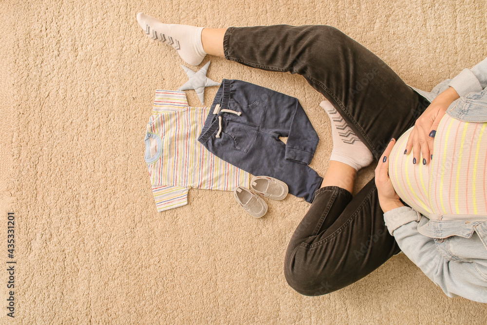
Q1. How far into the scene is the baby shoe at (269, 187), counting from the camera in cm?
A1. 99.7 cm

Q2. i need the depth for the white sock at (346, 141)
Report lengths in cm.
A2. 96.4 cm

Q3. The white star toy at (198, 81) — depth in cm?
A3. 103.1 cm

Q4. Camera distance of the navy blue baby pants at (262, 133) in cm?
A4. 100.0 cm

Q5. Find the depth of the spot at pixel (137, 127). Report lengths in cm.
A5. 104.0 cm

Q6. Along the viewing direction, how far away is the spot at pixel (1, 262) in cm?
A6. 101.0 cm

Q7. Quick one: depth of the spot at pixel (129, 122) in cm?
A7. 104.0 cm

